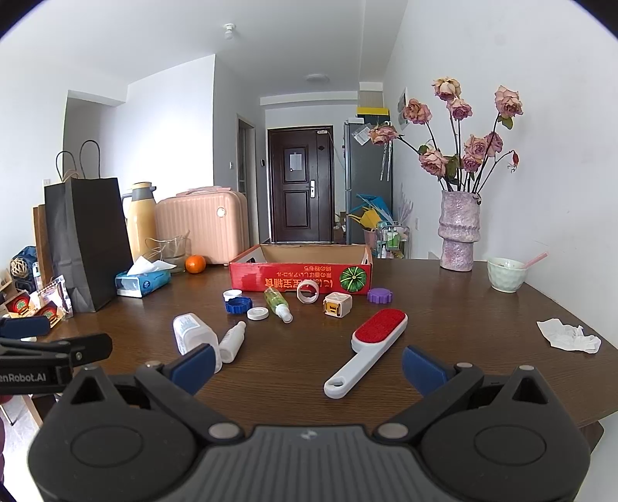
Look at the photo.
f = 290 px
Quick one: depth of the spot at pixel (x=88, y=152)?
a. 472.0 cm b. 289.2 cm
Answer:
b
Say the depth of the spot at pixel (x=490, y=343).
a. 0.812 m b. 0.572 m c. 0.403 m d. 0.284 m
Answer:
c
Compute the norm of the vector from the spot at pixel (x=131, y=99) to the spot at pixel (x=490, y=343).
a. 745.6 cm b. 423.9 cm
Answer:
b
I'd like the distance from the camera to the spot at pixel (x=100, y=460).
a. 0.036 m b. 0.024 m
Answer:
a
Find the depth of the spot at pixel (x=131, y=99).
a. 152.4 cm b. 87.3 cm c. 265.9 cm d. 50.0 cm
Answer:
c
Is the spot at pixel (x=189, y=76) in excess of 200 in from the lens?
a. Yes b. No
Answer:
b
